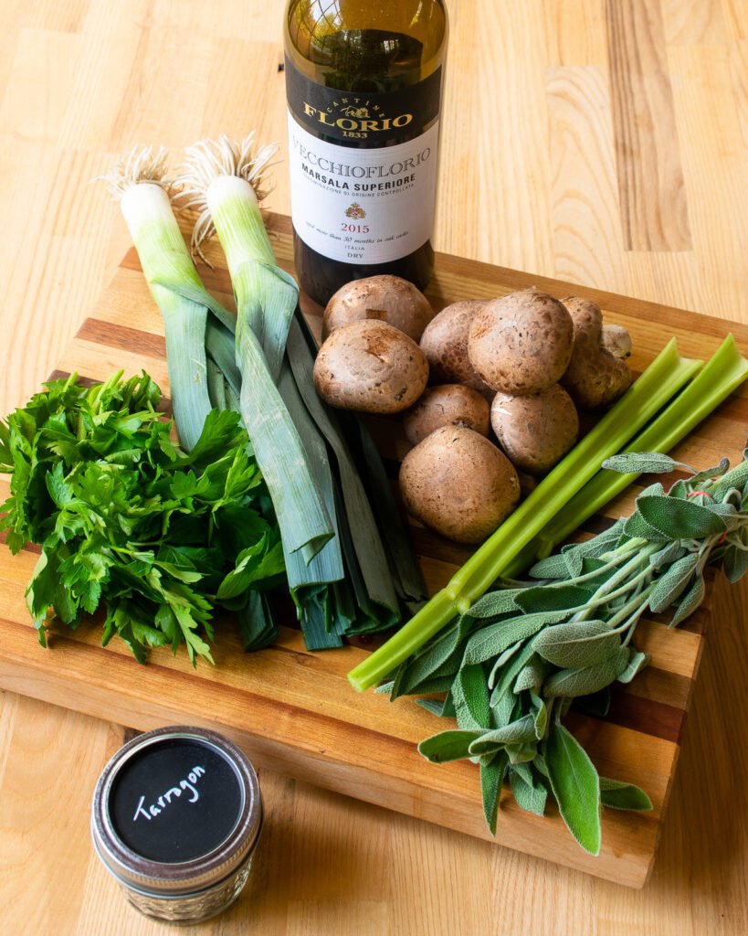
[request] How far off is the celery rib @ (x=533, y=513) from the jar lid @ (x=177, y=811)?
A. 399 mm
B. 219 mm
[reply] B. 219 mm
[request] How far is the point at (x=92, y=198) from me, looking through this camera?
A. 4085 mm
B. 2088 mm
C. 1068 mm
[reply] C. 1068 mm
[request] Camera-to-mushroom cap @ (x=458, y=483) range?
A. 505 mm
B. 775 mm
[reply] B. 775 mm
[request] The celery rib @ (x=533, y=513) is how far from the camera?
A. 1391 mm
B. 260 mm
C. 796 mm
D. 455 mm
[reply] C. 796 mm
